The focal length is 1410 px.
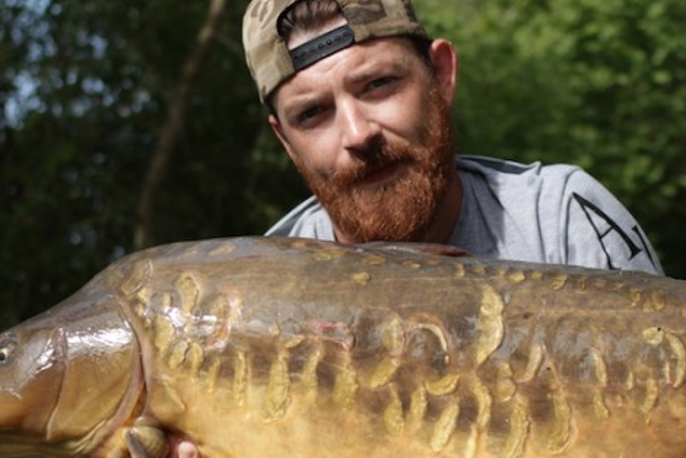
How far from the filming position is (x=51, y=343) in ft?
7.92

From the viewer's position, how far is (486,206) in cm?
312

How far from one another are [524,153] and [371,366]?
42.3 feet

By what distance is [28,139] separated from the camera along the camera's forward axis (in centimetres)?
926

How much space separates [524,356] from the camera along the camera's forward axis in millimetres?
2290

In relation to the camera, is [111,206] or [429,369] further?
[111,206]

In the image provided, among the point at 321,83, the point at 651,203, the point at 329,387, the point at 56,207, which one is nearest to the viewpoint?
the point at 329,387

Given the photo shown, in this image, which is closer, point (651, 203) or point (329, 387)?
point (329, 387)

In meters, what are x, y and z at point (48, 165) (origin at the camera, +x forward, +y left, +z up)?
(9.08, 1.85, 0.40)

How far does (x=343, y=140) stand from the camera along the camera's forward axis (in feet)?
9.78

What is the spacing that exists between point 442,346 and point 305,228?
1043 mm

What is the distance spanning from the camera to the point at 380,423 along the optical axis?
2254mm

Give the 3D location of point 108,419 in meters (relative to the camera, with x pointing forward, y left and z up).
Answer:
(2.35, 0.39, -0.32)

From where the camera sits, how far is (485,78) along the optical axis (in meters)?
15.2

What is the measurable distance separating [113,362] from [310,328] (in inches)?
13.1

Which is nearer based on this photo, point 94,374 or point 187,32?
point 94,374

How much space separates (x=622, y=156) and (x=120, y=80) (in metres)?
10.3

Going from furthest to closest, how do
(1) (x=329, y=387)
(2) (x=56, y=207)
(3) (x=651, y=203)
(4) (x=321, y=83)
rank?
(3) (x=651, y=203), (2) (x=56, y=207), (4) (x=321, y=83), (1) (x=329, y=387)

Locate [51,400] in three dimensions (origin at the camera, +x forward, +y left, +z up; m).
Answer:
(2.38, 0.48, -0.29)

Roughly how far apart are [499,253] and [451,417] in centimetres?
82

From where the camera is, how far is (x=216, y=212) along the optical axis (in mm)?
10396

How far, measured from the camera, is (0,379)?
7.91 ft

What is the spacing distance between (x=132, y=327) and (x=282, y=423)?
31 centimetres
